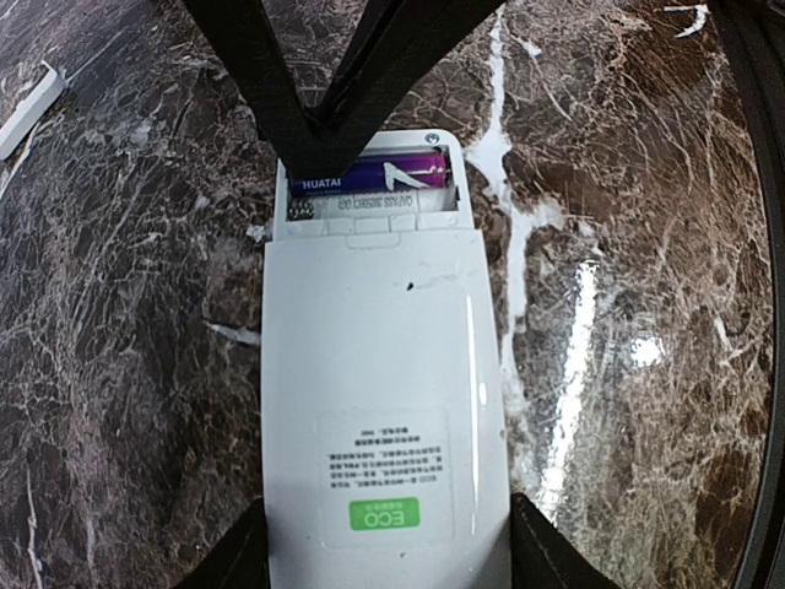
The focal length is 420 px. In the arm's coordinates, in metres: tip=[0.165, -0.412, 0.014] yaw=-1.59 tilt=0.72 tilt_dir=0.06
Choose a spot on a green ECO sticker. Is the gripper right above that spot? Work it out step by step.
Green ECO sticker: pixel (385, 514)
Going straight down, the gripper lands at: (392, 519)
Error right in the picture ≈ -0.001 m
Error up in the picture ≈ 0.005 m
Picture right, in the arm's axes = (cos(yaw), sin(yaw)) = (cos(-1.59), sin(-1.59)) = (-0.019, -1.000)
Picture up, in the arm's axes = (-sin(yaw), cos(yaw)) = (1.000, -0.019)
Move = error right × picture right + error up × picture up = -0.001 × (-0.019, -1.000) + 0.005 × (1.000, -0.019) = (0.005, 0.001) m
Target = tip + move = (0.165, -0.412) + (0.005, 0.001) = (0.170, -0.411) m
Distance to move = √(0.005² + 0.001²) = 0.005 m
Lined up (within 0.02 m)? 0.005 < 0.02, so yes
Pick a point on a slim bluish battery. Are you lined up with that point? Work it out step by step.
Slim bluish battery: pixel (396, 172)
Going straight down, the gripper lands at: (392, 519)
Error right in the picture ≈ 0.003 m
Error up in the picture ≈ 0.090 m
Picture right, in the arm's axes = (cos(yaw), sin(yaw)) = (cos(-1.59), sin(-1.59)) = (-0.019, -1.000)
Picture up, in the arm's axes = (-sin(yaw), cos(yaw)) = (1.000, -0.019)
Move = error right × picture right + error up × picture up = 0.003 × (-0.019, -1.000) + 0.090 × (1.000, -0.019) = (0.090, -0.005) m
Target = tip + move = (0.165, -0.412) + (0.090, -0.005) = (0.255, -0.417) m
Distance to move = √(0.090² + (-0.005)²) = 0.090 m
Lined up (within 0.02 m)? 0.090 ≥ 0.02, so no
